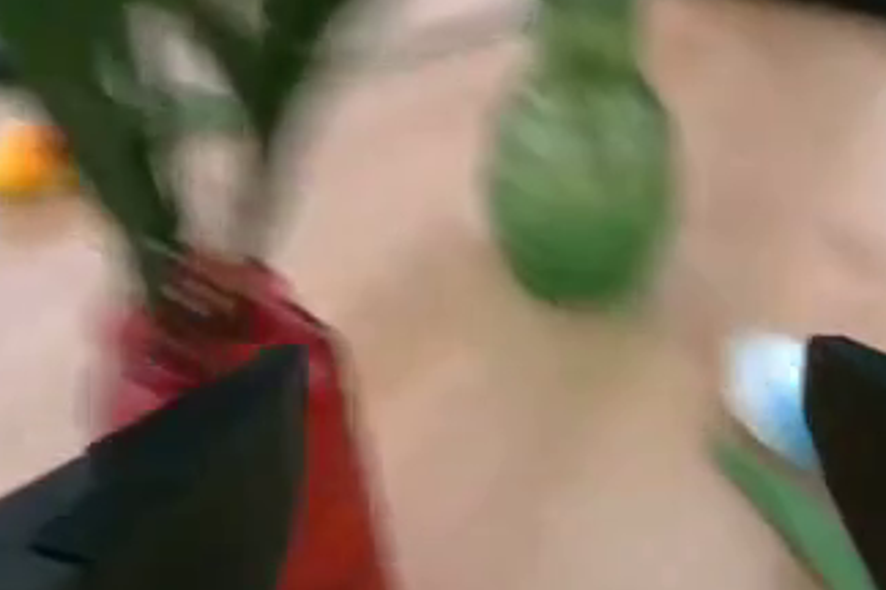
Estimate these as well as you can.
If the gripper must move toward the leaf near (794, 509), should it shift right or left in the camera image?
right

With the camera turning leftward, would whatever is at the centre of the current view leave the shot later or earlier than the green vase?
later

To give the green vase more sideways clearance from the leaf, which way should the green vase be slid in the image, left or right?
left

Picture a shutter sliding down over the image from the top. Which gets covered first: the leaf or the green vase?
the green vase

